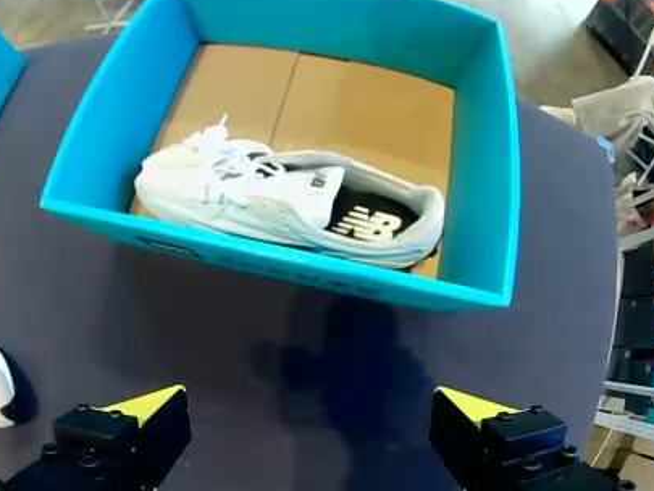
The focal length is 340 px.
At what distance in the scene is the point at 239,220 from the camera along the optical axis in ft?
0.865

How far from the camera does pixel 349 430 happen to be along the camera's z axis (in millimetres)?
316

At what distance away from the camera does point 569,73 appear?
150.6 cm

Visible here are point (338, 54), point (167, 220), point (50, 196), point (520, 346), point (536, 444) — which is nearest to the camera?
point (536, 444)

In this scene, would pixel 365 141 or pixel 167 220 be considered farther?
pixel 365 141

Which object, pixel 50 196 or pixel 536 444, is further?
pixel 50 196

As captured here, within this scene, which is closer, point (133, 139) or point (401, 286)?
point (401, 286)

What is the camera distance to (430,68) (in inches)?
14.93

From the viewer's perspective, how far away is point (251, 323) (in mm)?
333

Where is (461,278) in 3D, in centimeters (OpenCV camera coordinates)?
(12.4, 2.9, 29.6)

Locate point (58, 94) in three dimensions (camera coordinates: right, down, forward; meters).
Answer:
(-0.424, -0.255, 0.381)

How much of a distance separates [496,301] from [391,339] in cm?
14.8

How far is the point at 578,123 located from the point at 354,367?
4.842ft

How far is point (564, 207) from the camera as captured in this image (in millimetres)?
390

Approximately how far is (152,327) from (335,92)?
344 mm

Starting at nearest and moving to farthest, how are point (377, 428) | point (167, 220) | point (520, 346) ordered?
point (167, 220) < point (377, 428) < point (520, 346)

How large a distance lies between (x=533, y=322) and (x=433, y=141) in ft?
0.822

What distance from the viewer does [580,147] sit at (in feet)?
1.367

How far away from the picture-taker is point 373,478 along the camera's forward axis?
1.001ft

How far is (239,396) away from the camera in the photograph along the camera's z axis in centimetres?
31.7

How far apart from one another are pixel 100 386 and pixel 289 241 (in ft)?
0.940

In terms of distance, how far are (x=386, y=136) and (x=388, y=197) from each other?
0.382 ft

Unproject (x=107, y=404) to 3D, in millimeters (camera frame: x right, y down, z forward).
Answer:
(-253, 180, 301)
